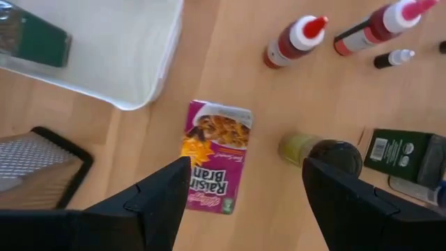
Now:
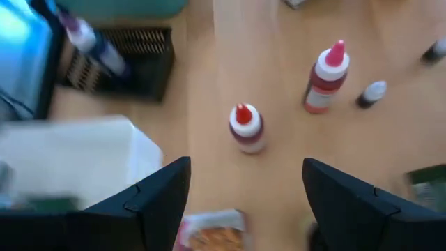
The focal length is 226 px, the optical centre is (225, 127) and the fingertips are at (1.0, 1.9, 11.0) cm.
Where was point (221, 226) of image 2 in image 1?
[233, 119]
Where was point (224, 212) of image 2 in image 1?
[238, 108]
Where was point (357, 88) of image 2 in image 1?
[385, 49]
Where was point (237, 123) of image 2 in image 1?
[303, 33]
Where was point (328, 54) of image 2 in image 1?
[410, 5]
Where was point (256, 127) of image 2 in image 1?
[316, 44]
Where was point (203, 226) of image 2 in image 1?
[215, 113]
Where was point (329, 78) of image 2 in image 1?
[389, 27]
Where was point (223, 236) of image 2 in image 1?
[232, 127]
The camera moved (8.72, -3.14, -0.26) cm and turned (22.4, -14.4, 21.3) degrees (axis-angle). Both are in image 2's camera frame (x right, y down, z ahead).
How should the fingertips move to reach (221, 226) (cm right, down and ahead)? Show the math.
Match in image 1: (233, 119)
Lens distortion: small
Corrected for the turn = (233, 119) rotated by (-22.4, 14.4, -21.3) degrees = (307, 197)
Shift in x = 307 - 221 = 86 px
Pixels from centre = 307 - 225 = 82 px
Depth = (focal length * move right - pixels from centre * move ahead) / shift = (226 * 8.72 - 82 * (-0.26)) / 86 = (1970.72 - (-21.32)) / 86 = 1992.04 / 86 = 23.2 cm
Right of the camera = (x - centre x) * depth / focal length = (221 - 225) * 23.2 / 226 = -0.4 cm
Down from the camera = (y - centre y) * depth / focal length = (226 - 127) * 23.2 / 226 = 10.2 cm
Offset = (right, down, depth) - fingertips = (-0.4, 10.2, 23.2) - (1.0, 1.9, 11.0) = (-1.4, 8.3, 12.2) cm
Between the fingers? no
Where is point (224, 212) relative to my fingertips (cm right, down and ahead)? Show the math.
Match in image 1: (238, 108)
Lens distortion: small
Corrected for the turn = (238, 108) rotated by (-22.4, 14.4, -21.3) degrees = (307, 183)
Shift in x = 307 - 224 = 83 px
Pixels from centre = 307 - 225 = 82 px
Depth = (focal length * move right - pixels from centre * move ahead) / shift = (226 * 8.72 - 82 * (-0.26)) / 83 = (1970.72 - (-21.32)) / 83 = 1992.04 / 83 = 24.0 cm
Right of the camera = (x - centre x) * depth / focal length = (224 - 225) * 24.0 / 226 = -0.1 cm
Down from the camera = (y - centre y) * depth / focal length = (212 - 127) * 24.0 / 226 = 9.0 cm
Offset = (right, down, depth) - fingertips = (-0.1, 9.0, 24.0) - (1.0, 1.9, 11.0) = (-1.1, 7.1, 13.0) cm
Between the fingers? no
